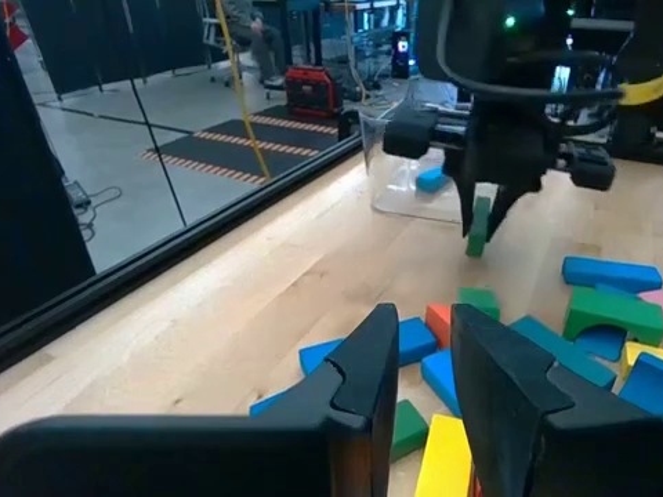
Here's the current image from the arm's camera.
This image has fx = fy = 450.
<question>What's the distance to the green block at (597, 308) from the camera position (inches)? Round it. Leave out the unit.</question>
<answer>12</answer>
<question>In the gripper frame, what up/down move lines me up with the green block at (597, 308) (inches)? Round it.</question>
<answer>down 3</answer>
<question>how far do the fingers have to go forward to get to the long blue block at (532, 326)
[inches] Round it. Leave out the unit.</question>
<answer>7</answer>
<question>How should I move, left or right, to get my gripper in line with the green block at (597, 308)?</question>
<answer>right</answer>
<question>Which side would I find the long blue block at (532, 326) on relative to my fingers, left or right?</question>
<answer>right</answer>
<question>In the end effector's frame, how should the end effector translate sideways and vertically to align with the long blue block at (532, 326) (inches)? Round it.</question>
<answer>right 4 / down 4</answer>
